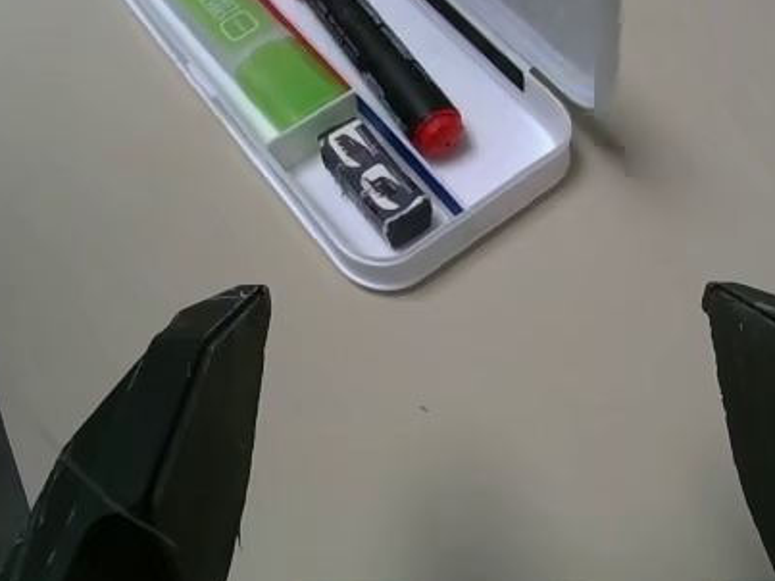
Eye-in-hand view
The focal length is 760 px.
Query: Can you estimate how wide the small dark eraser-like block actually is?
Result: 1.7 cm
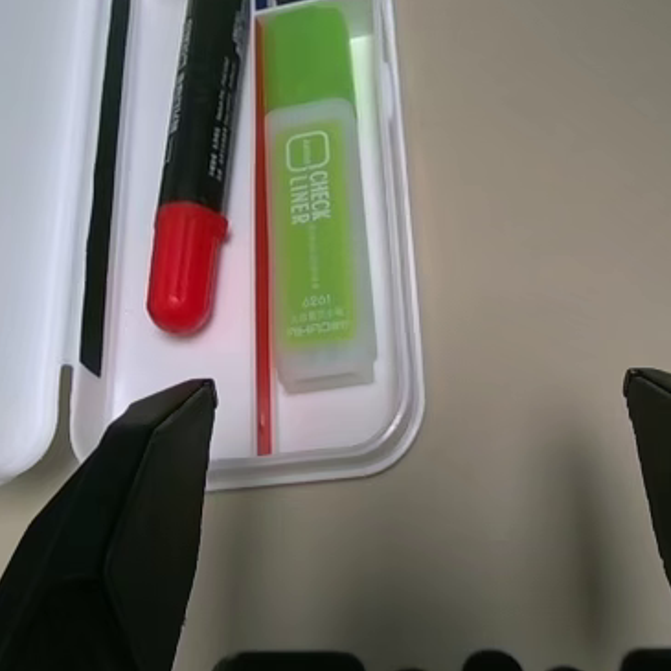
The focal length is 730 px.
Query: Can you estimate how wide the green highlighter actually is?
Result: 2.5 cm
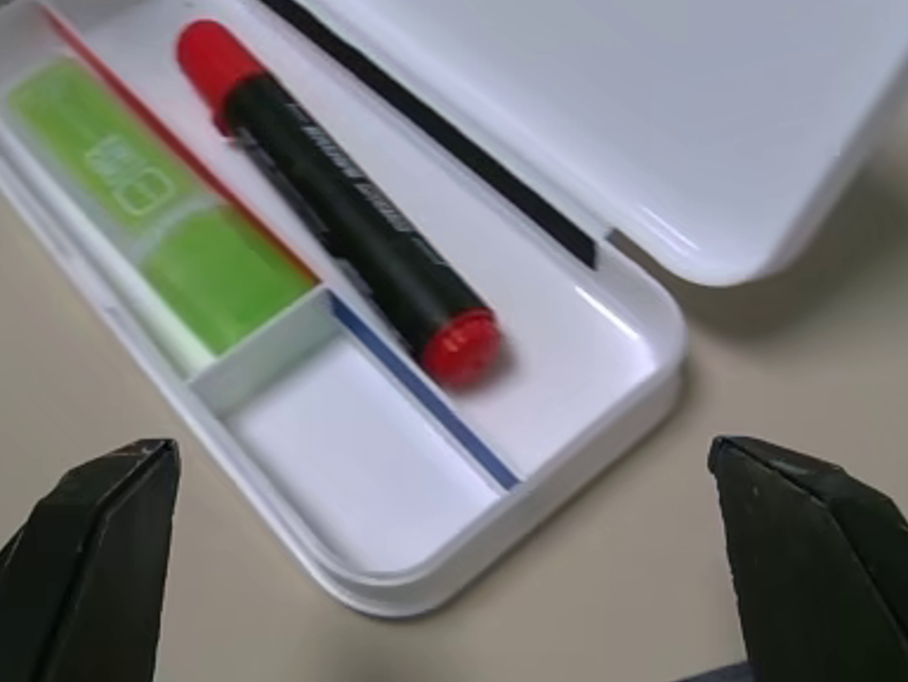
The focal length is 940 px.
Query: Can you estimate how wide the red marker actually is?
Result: 1.6 cm
